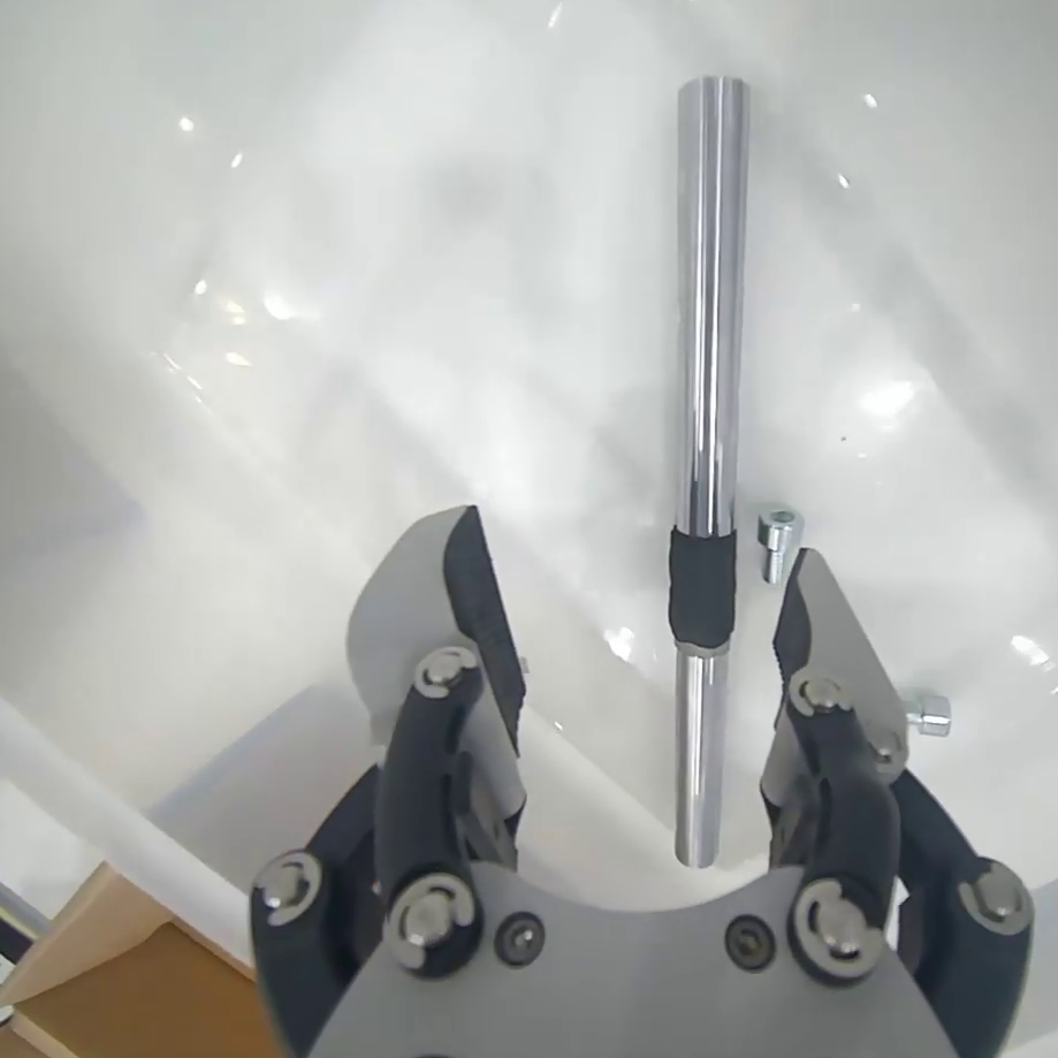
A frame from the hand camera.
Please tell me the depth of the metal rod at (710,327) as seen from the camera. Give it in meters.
0.13 meters
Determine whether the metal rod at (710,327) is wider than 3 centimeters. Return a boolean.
false
